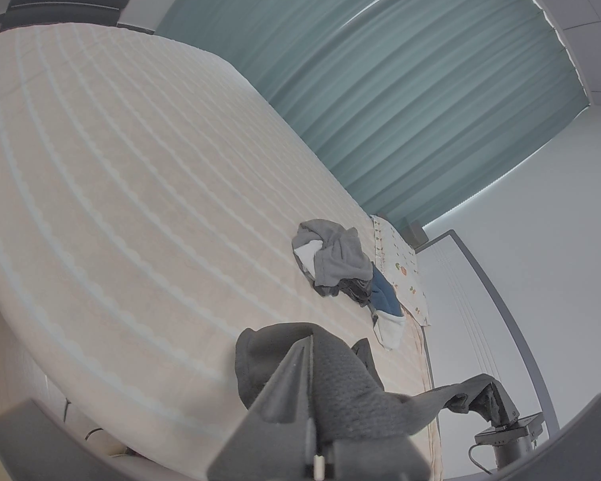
Distance of point (417, 228) from the lens? No need to be exact. Write numbers in words. Answer: one thousand five hundred ninety-nine millimetres
Distance of point (160, 175) from the lens? No need to be exact. Write numbers in words. Answer: three hundred sixty-four millimetres
Distance of point (155, 295) from the lens? No need to be exact. Write numbers in words. Answer: two hundred sixty-one millimetres
Distance of point (236, 218) from the lens? No need to be exact. Write numbers in words. Answer: four hundred sixty-seven millimetres
Distance of point (285, 306) from the lens? No need to be exact. Write numbers in words. Answer: four hundred thirty-two millimetres
Distance of point (305, 162) from the lens? No need to be exact. Write numbers in words. Answer: one thousand fifty-one millimetres
From where this photo was taken, how far away is point (256, 179)? No need to be exact. Write numbers in words. Answer: six hundred twelve millimetres
